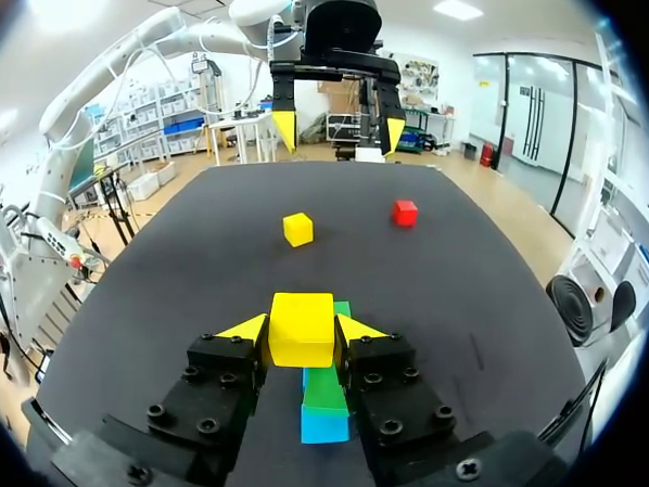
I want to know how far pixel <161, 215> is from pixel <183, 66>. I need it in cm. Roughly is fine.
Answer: 467 centimeters.
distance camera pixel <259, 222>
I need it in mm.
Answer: 349 millimeters.
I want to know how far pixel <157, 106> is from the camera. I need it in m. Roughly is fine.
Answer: 3.09 meters.
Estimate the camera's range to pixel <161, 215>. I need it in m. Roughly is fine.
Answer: 0.37 meters.
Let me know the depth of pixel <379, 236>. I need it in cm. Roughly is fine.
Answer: 33 centimeters.
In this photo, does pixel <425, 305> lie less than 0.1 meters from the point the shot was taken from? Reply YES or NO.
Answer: NO.
